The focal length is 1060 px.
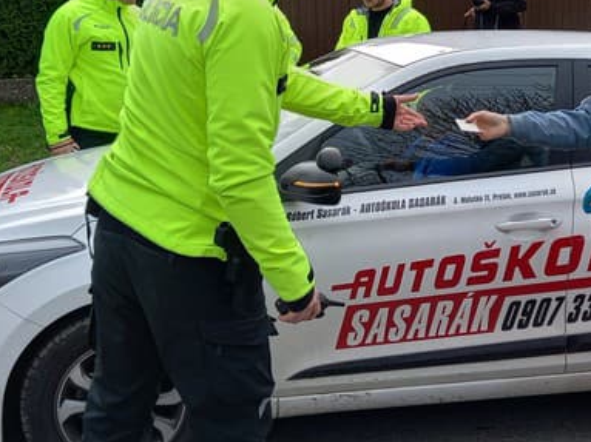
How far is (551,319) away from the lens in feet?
12.9

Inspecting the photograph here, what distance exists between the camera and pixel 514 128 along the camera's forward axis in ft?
11.8

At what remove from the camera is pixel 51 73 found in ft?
19.3

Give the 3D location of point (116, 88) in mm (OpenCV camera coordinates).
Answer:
(-987, -740, 5946)

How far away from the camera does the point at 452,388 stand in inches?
156

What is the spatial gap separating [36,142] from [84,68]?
4234mm

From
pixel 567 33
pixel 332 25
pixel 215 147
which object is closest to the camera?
pixel 215 147

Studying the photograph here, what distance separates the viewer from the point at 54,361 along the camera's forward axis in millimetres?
3734

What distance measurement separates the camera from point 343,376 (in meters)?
3.88

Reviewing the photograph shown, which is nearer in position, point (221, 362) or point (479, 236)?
point (221, 362)

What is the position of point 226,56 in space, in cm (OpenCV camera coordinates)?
(-16, -39, 251)

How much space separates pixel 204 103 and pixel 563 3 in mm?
10804

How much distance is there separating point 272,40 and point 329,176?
759mm

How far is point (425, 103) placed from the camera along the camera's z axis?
13.3 feet

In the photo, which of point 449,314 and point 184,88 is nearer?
point 184,88

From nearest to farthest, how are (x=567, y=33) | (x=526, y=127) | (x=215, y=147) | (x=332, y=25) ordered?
(x=215, y=147), (x=526, y=127), (x=567, y=33), (x=332, y=25)

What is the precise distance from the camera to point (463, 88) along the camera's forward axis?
406cm

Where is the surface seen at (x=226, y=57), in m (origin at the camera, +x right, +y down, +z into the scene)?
(-0.16, -0.39, 2.51)

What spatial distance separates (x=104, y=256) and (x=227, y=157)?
496 mm

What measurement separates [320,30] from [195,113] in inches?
389

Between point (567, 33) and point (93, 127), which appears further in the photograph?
point (93, 127)

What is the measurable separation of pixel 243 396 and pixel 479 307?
139cm

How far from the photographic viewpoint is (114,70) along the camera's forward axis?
592 cm
